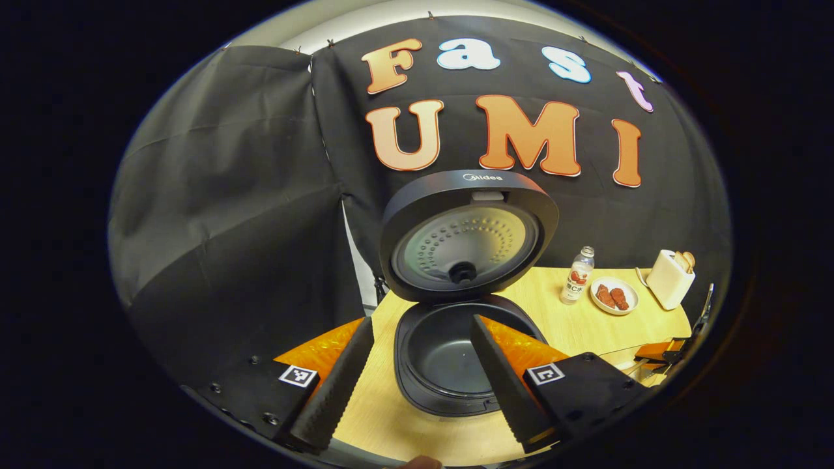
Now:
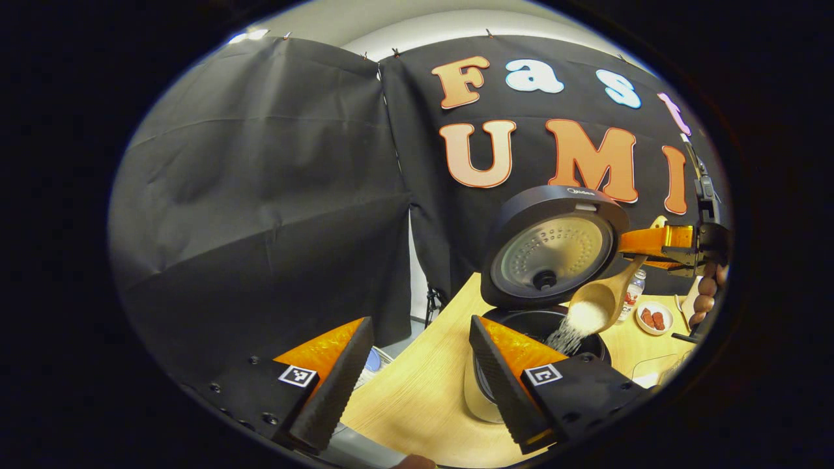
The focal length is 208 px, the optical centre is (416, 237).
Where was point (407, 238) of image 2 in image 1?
[344, 229]
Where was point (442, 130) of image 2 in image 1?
[368, 116]
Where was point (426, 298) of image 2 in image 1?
[374, 286]
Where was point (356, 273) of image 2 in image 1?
[295, 273]
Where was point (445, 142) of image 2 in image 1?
[371, 127]
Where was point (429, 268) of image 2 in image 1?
[370, 257]
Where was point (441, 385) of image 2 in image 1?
[385, 382]
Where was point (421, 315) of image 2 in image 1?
[373, 303]
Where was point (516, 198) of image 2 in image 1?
[400, 194]
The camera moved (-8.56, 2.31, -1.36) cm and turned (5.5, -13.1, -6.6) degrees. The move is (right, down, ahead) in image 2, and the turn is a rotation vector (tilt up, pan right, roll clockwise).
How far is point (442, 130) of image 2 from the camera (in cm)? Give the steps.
Match in image 1: (368, 116)
Lens distortion: too large to triangulate
Estimated depth ≈ 87.4 cm
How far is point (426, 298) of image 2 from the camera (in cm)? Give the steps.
Match in image 1: (374, 286)
Lens distortion: too large to triangulate
Estimated depth ≈ 134.5 cm
